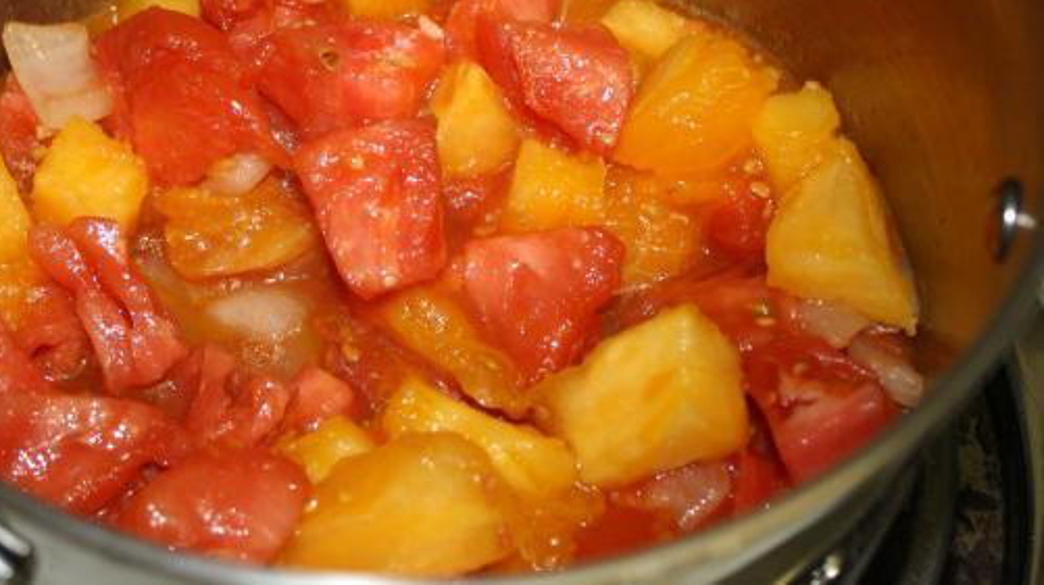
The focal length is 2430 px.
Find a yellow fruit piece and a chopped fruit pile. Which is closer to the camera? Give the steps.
Yellow fruit piece: at (405, 511), depth: about 41.6 cm
Chopped fruit pile: at (392, 252), depth: about 47.7 cm
Depths: 41.6 < 47.7
Closer: yellow fruit piece
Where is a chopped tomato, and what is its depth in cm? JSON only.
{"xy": [76, 446], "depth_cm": 44.8}
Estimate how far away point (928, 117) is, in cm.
50.2
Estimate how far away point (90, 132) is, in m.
0.50
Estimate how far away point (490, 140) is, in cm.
51.2
